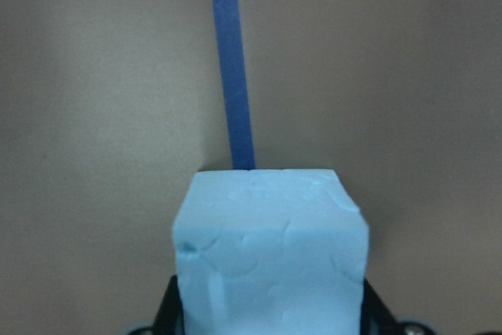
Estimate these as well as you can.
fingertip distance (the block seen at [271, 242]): 53 mm.
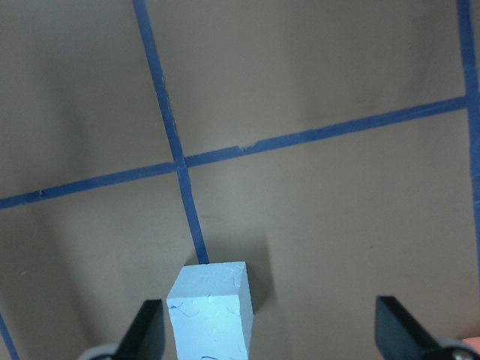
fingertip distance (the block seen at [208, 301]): 121 mm.
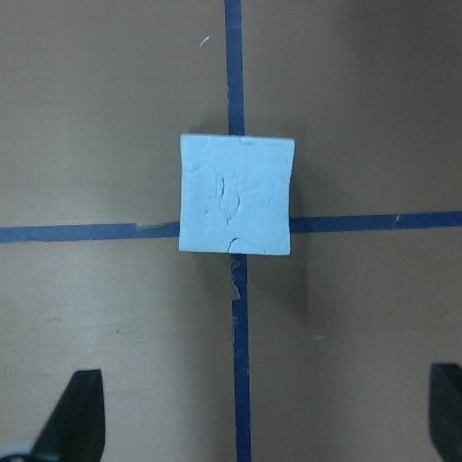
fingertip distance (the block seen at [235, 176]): 130 mm.
